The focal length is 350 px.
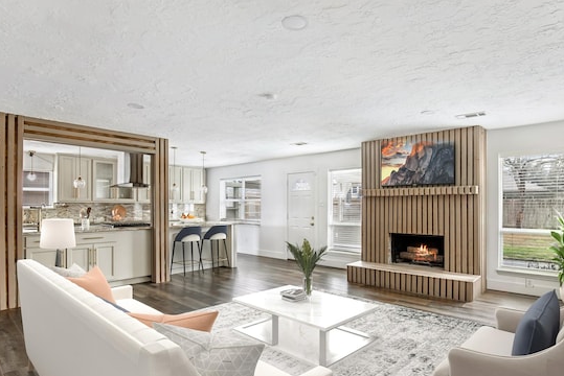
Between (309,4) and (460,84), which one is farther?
(460,84)

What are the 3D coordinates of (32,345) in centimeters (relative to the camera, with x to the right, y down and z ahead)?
(-179, 113, 253)

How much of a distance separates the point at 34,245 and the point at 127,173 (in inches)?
82.1

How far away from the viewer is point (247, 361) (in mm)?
1318

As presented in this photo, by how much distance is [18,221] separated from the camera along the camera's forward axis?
15.0 feet

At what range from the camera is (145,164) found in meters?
9.36

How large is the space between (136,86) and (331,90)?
6.39 ft

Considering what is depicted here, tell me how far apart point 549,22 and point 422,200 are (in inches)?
144

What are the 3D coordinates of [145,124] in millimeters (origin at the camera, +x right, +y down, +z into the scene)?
(-1959, -910, 5130)

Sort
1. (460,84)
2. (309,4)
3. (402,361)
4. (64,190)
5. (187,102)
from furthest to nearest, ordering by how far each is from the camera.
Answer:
(64,190)
(187,102)
(460,84)
(402,361)
(309,4)

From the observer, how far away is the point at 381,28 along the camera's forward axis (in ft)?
7.79

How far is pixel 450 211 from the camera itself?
534 cm

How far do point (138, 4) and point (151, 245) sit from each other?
181 inches

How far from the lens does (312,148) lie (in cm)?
717

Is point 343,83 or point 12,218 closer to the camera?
point 343,83

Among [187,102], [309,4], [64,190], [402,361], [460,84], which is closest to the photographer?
[309,4]

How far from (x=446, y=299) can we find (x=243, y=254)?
5.55 meters

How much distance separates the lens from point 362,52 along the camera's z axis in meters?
2.74

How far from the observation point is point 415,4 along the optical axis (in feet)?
6.87

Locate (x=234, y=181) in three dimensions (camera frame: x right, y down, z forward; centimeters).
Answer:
(-132, -19, 988)

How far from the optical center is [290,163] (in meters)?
8.34

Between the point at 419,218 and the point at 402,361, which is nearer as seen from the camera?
the point at 402,361

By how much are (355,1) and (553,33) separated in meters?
1.47
